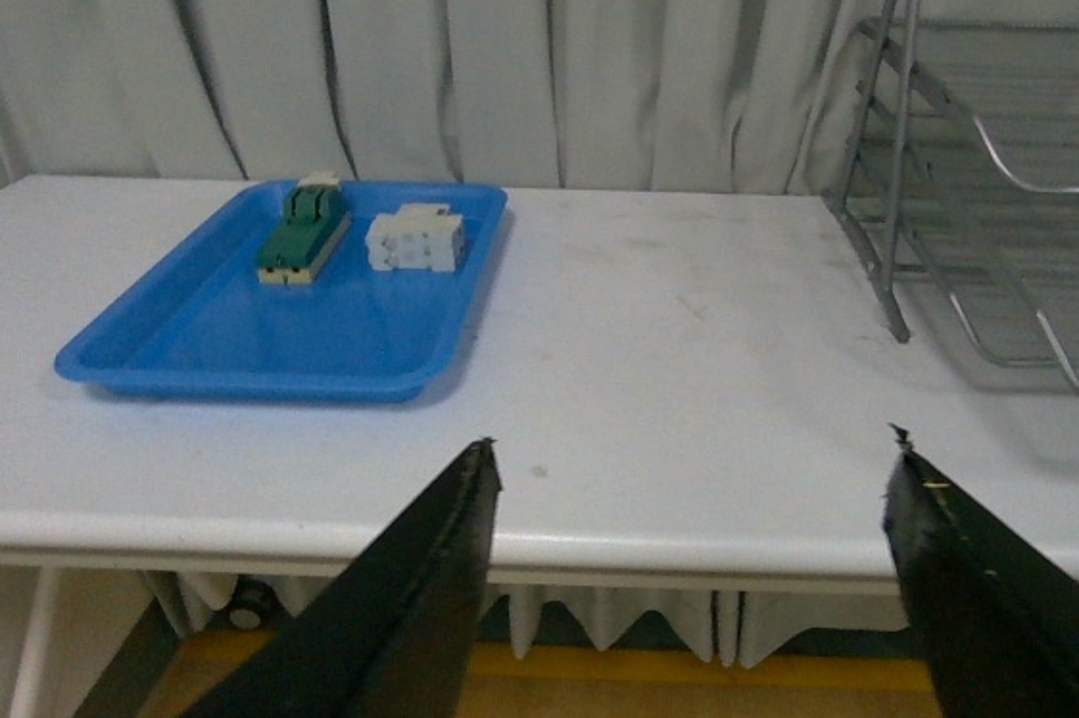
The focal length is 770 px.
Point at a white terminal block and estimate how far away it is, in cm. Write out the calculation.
Pixel: (425, 235)
Opposite edges: (365, 238), (463, 238)
Apparent size = 463 − 365 = 98 px
Real size ≈ 8.2 cm
Depth = focal length × real size ÷ apparent size = 770 × 8.2 ÷ 98 = 64.4 cm
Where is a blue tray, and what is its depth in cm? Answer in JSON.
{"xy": [198, 329], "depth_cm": 58.3}
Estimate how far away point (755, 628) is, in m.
0.884
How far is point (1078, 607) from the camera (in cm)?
7.0
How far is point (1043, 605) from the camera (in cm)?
7.0
